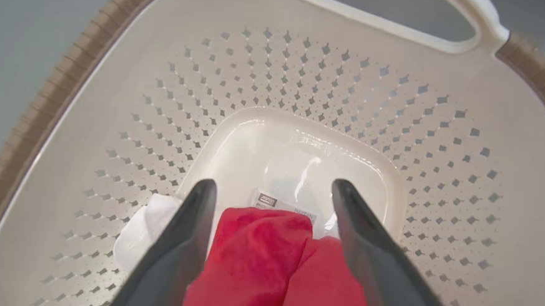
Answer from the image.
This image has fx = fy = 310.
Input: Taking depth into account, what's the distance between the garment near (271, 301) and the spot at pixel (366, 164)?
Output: 14.2 centimetres.
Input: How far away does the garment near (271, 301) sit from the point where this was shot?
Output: 16.6 centimetres.
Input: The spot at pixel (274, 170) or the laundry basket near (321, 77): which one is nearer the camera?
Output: The laundry basket near (321, 77).
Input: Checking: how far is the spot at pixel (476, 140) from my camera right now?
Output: 16.2 centimetres.
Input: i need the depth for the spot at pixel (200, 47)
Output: 19.1 centimetres.
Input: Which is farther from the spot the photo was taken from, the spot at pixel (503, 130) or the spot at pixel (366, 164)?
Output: The spot at pixel (366, 164).
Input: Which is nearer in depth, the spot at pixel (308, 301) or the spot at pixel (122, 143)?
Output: The spot at pixel (308, 301).
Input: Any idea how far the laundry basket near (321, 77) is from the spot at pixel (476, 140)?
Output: 10.1 centimetres.
